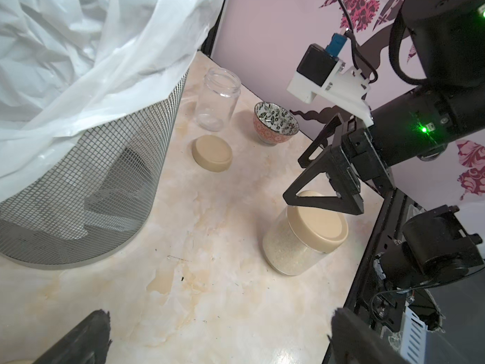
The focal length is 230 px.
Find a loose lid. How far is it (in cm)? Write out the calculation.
Location: (212, 153)
Edge pixels: (191, 153), (232, 153)
Span in the image = 232 - 191 = 41 px
Real span ≈ 8.3 cm
Depth = focal length · real span / span in the image = 230 · 8.3 / 41 = 46.6 cm
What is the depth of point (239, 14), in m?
0.752
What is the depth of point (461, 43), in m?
0.157
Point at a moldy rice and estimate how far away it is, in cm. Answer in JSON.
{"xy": [286, 247], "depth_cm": 32.8}
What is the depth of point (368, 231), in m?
0.498
